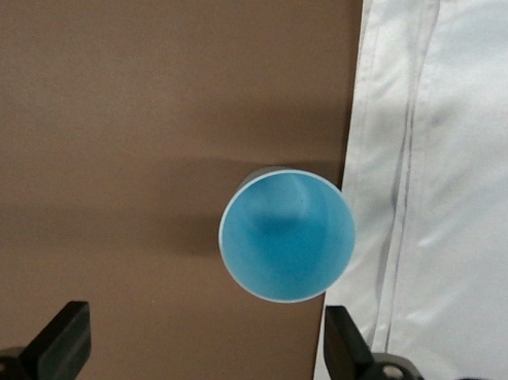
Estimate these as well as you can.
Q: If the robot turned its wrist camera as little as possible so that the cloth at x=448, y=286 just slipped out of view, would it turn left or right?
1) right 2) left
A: 2
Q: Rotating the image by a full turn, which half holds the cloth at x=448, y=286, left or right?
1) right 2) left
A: 1
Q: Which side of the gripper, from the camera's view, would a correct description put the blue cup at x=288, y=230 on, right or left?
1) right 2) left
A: 1
